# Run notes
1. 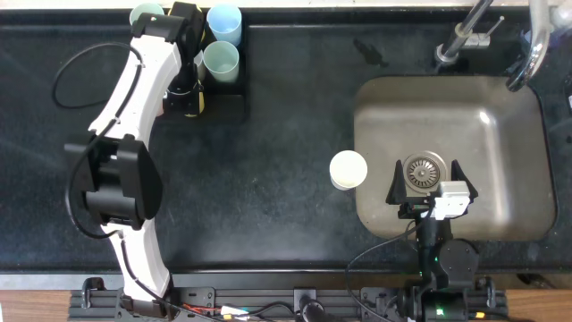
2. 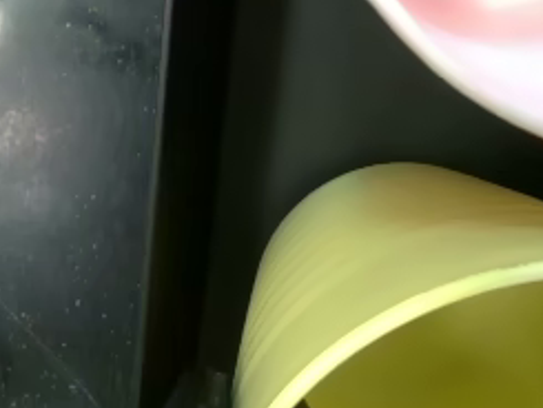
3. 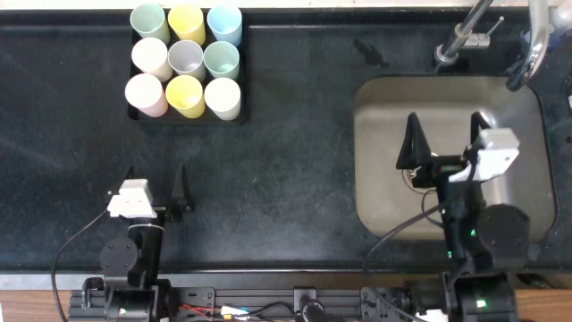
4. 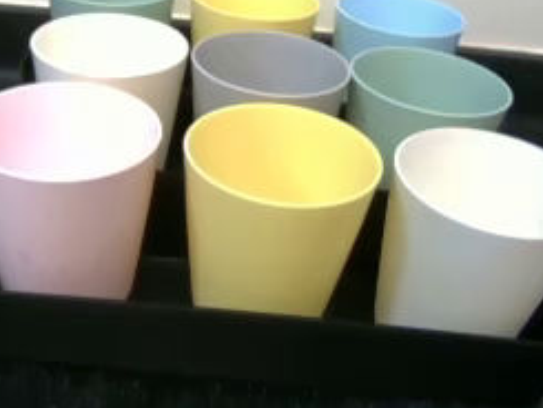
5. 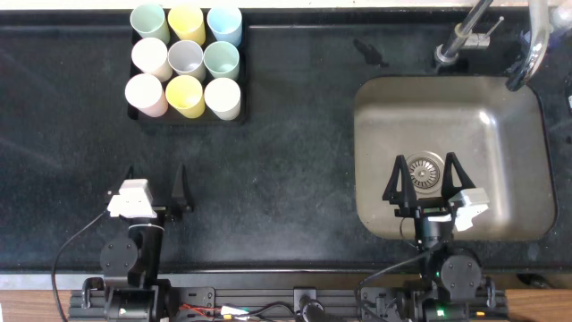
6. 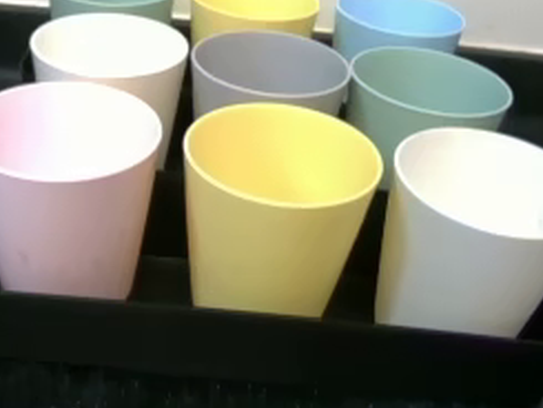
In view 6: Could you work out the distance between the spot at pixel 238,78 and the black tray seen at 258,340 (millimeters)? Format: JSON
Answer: {"answer_mm": 156}
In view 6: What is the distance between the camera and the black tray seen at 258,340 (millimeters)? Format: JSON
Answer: {"answer_mm": 275}
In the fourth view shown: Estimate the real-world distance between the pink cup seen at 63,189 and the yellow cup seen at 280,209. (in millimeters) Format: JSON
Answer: {"answer_mm": 77}
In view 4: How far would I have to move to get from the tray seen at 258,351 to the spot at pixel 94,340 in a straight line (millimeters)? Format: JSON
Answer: {"answer_mm": 64}
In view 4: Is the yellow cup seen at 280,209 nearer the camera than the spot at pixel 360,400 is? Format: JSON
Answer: {"answer": true}
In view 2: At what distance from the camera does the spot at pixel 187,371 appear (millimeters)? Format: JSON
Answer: {"answer_mm": 160}
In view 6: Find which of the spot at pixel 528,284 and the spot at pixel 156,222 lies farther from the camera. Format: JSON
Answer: {"answer": "spot at pixel 156,222"}
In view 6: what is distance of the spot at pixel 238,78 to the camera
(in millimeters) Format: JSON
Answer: {"answer_mm": 377}
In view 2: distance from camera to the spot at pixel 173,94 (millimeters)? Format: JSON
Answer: {"answer_mm": 142}
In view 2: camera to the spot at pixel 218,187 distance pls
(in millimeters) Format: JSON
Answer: {"answer_mm": 148}
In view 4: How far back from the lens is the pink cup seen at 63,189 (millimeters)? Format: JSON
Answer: {"answer_mm": 247}
